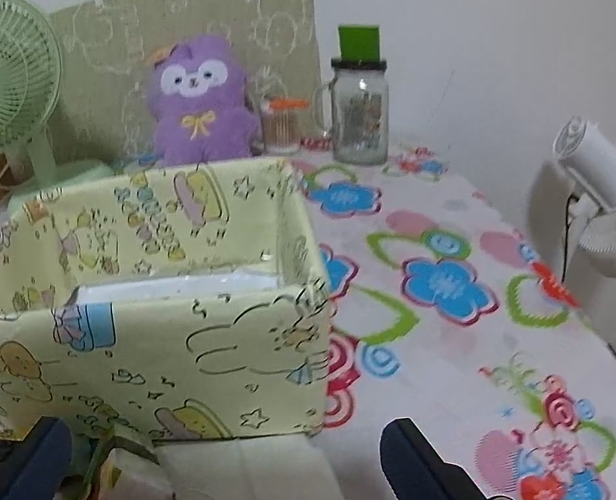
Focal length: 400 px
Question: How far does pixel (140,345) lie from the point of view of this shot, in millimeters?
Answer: 143

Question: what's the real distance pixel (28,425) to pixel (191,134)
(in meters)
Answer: 0.398

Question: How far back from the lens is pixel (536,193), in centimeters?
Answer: 74.3

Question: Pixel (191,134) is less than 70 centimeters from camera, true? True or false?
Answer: true

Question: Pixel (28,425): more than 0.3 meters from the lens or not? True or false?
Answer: false

